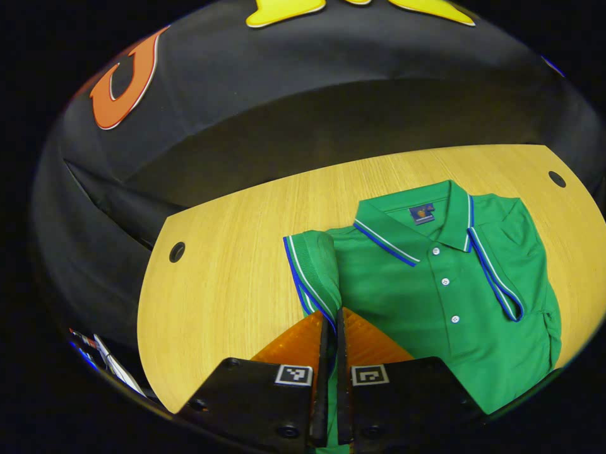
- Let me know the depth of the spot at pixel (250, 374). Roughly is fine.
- About 2 inches
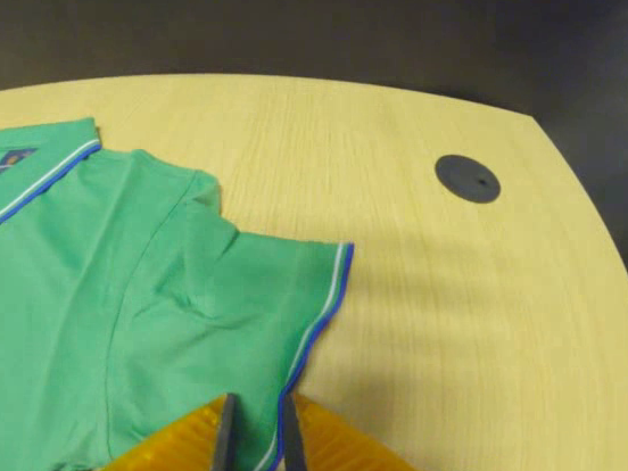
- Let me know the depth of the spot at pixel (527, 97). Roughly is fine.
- About 13 inches
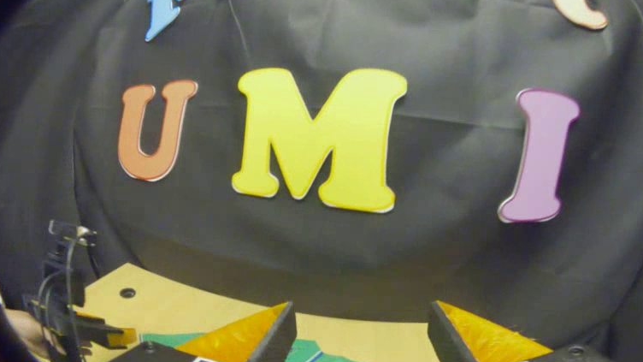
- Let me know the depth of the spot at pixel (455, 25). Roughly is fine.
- About 18 inches
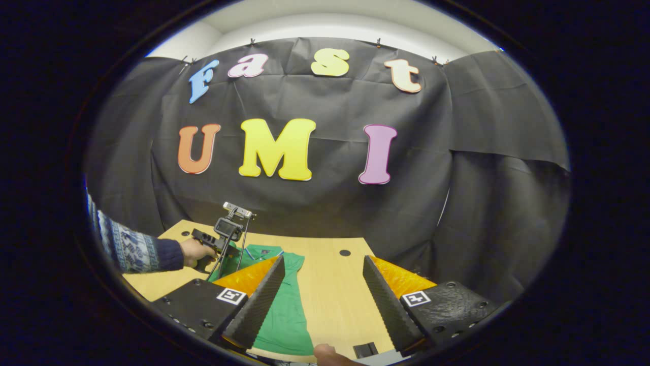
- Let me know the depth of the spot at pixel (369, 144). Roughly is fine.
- About 28 inches
